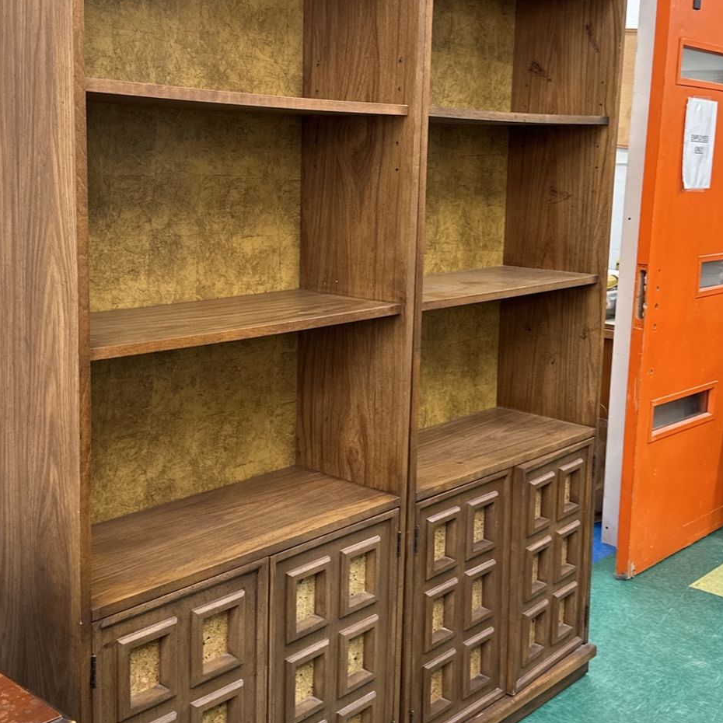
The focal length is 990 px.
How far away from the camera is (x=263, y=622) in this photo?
2.09m

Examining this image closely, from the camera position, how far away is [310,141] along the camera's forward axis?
2.42 metres

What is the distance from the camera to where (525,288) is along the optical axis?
2652 mm

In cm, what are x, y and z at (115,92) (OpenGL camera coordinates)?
(-41, 45, -163)

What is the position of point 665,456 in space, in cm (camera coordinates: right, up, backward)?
(120, -38, -391)

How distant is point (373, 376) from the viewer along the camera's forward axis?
238cm

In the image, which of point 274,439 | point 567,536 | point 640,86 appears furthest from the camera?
point 640,86

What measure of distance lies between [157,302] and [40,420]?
511mm

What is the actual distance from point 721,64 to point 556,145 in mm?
1338

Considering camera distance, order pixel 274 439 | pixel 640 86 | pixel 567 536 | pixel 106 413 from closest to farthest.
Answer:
1. pixel 106 413
2. pixel 274 439
3. pixel 567 536
4. pixel 640 86

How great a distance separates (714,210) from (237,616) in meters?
2.75

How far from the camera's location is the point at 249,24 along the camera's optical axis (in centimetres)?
226

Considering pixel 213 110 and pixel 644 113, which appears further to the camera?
pixel 644 113

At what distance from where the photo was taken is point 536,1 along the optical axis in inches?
115

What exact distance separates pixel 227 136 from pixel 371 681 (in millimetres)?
1334

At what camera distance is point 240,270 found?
2.36 meters

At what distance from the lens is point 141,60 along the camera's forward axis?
206 cm

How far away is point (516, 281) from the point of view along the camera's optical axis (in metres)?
2.79

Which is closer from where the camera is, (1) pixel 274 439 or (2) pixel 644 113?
(1) pixel 274 439

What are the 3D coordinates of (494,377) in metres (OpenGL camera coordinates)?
(0.43, -0.05, -3.22)

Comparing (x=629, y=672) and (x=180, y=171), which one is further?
(x=629, y=672)

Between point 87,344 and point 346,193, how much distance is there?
2.92 feet

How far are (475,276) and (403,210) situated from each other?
27.6 inches
